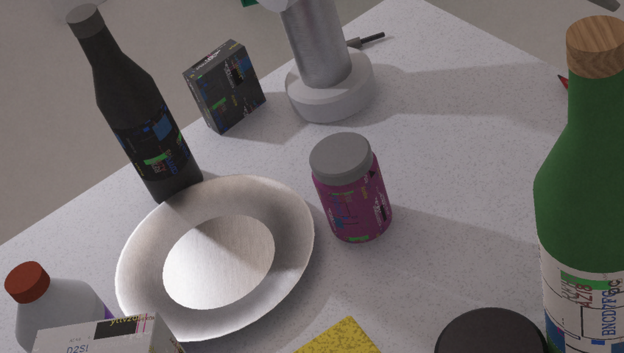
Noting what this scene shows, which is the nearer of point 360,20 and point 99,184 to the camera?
point 99,184

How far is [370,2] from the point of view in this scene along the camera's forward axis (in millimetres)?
2235

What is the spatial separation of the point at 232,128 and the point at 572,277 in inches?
19.79

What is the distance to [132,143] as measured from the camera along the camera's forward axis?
0.772 m

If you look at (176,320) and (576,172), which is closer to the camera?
(576,172)

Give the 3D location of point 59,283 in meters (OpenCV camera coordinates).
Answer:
(-0.194, 0.083, 0.599)

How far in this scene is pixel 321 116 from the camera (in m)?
0.853

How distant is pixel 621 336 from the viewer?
51.7 cm

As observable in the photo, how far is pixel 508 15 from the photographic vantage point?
202.5cm

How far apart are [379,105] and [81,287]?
39.4cm

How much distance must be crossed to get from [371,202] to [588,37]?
1.080 ft

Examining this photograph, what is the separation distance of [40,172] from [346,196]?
160.0 cm

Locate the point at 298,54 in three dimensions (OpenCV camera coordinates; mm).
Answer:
(-15, -130, 828)

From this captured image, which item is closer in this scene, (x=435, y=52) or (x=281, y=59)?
(x=435, y=52)

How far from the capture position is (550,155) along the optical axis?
0.462 meters

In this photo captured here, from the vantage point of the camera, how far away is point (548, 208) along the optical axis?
46.1cm

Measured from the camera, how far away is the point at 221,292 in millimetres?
730
